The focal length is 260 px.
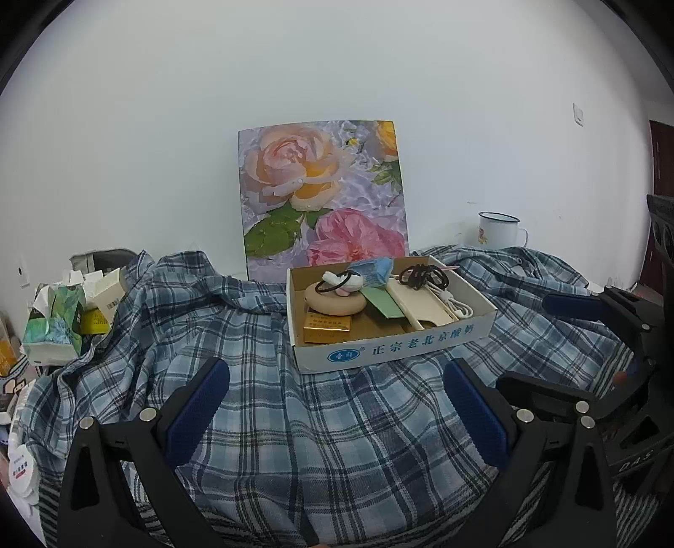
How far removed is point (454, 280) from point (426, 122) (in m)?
0.398

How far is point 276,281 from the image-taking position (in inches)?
17.67

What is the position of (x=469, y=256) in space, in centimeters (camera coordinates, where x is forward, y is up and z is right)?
(39.9, 4.8, 22.7)

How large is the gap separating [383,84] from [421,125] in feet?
0.429

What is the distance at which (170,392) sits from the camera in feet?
0.683

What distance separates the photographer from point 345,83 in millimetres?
424

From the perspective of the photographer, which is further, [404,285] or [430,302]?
[404,285]

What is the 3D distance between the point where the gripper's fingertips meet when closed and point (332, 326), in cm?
16.3

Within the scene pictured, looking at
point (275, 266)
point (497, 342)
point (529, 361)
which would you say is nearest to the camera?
point (529, 361)

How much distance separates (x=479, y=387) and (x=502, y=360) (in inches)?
8.50

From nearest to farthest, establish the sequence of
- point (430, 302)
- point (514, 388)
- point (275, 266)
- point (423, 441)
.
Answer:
1. point (514, 388)
2. point (423, 441)
3. point (430, 302)
4. point (275, 266)

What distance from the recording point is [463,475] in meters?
0.135

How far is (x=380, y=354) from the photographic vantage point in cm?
25.4

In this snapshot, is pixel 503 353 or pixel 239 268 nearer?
pixel 503 353

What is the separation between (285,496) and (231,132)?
557mm

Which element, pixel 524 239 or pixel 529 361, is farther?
pixel 524 239

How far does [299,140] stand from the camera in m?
0.418

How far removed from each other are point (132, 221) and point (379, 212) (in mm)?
526

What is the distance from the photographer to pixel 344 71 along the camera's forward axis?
41.1 centimetres

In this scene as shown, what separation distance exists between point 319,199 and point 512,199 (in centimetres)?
59.4

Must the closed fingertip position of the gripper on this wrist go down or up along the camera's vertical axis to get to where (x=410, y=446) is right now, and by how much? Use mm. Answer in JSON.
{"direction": "down", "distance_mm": 91}

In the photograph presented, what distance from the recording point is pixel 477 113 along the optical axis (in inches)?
19.67

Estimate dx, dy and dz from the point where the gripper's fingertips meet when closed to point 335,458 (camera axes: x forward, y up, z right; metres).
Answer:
(0.032, -0.096, 0.000)

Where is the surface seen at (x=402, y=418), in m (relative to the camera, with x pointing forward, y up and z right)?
(0.198, -0.116, 0.057)

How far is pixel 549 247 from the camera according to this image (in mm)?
717

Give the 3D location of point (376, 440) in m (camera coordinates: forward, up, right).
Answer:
(0.180, -0.125, 0.032)

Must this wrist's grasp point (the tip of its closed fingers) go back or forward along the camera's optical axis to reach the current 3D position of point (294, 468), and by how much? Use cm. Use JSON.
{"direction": "forward", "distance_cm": 2.8}
